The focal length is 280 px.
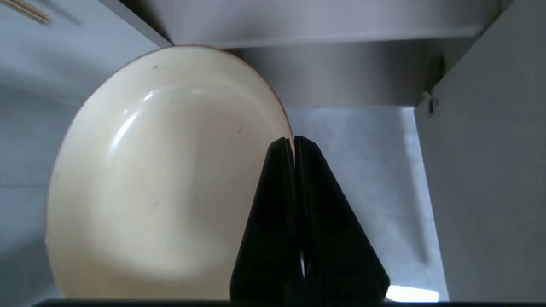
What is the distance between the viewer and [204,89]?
0.177 metres

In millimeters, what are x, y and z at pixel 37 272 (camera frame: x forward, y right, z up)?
(633, -529, -266)

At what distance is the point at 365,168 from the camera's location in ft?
2.276

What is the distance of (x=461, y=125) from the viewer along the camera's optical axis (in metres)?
0.375

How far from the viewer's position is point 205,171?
0.175 meters

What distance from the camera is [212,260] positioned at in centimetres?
16.8

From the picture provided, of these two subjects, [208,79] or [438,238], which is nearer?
[208,79]

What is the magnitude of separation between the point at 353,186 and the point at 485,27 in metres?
0.450

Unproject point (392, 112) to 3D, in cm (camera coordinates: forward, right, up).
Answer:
(68.8, 29.7, 10.2)

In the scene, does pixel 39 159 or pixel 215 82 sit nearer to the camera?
pixel 215 82

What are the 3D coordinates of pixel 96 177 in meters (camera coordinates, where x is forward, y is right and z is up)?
(0.178, -0.111, -0.015)

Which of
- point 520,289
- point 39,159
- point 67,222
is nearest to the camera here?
point 67,222

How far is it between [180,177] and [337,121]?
59.8 cm

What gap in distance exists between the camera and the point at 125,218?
17.6 centimetres

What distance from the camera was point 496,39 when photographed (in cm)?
28.8

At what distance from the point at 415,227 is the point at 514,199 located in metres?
0.420

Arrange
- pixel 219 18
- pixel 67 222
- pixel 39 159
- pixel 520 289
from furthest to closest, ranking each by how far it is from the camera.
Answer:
1. pixel 39 159
2. pixel 219 18
3. pixel 520 289
4. pixel 67 222

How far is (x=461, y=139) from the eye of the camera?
15.01 inches

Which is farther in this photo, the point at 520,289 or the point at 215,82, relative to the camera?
the point at 520,289

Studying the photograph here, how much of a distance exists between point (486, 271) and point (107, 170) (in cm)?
42.6

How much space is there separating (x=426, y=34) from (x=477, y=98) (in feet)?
0.316

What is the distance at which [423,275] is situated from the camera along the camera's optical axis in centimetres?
64.9

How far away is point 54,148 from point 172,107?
0.628 m
